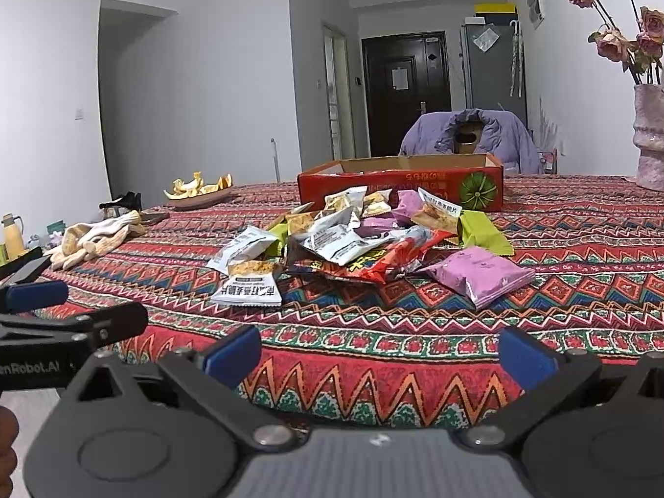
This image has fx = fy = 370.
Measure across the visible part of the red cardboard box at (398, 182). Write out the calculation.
True size ≈ 32.3 cm
Endpoints: (298, 182), (502, 182)
Apparent size = 502 - 298 = 204 px
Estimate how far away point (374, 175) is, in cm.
55.2
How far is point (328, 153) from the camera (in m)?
3.690
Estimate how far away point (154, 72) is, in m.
3.016
